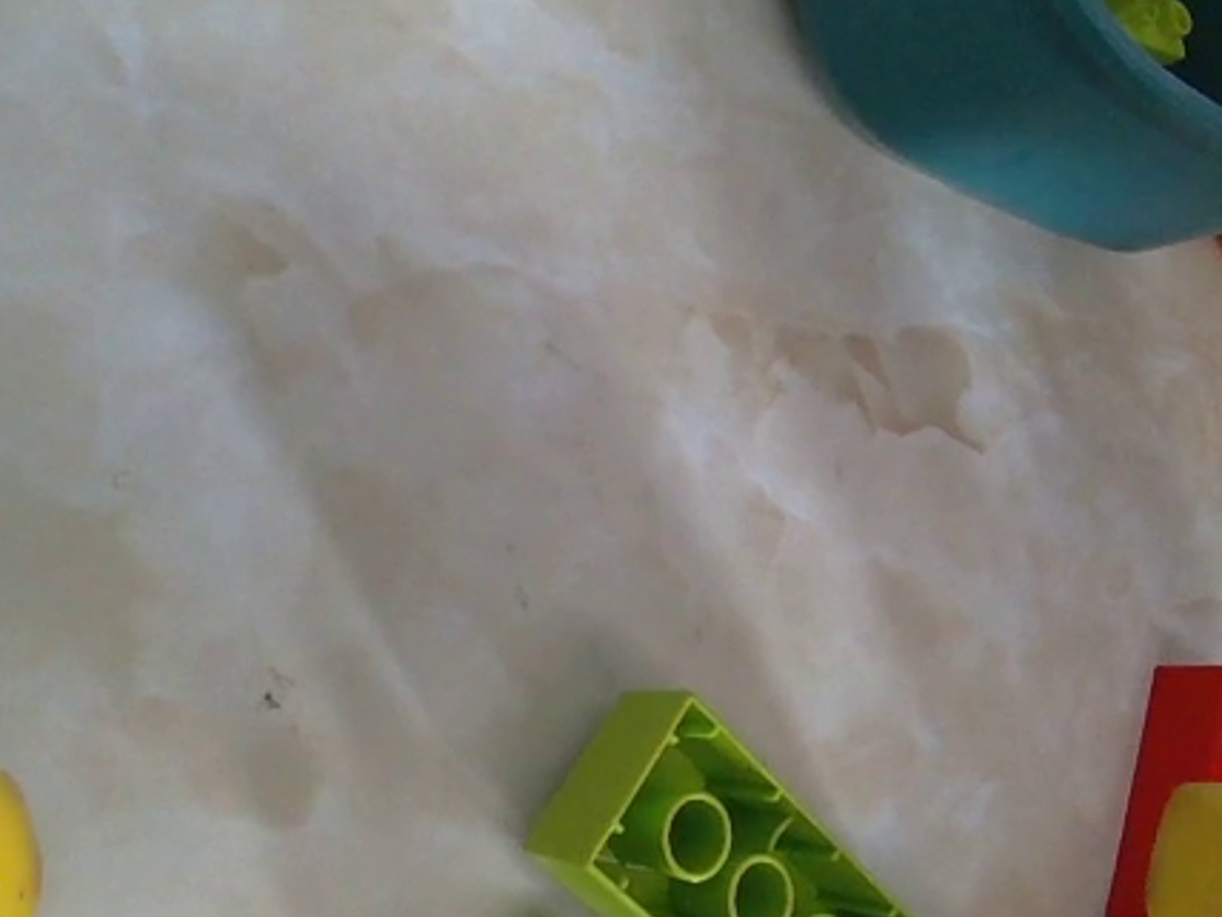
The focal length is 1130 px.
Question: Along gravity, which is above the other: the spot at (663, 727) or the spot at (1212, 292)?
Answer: It's the spot at (663, 727).

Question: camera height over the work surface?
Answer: It's 16.7 cm up.

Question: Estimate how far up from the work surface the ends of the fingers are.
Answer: The tips are 8.3 cm up.

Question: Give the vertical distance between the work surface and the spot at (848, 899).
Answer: It's 1.8 cm up.

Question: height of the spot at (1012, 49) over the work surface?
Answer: Its height is 5.1 cm.

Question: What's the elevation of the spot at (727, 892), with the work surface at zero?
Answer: It's 2.1 cm up.

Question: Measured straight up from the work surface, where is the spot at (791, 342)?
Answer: It's 0.0 cm up.

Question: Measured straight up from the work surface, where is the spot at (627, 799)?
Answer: Its height is 2.2 cm.

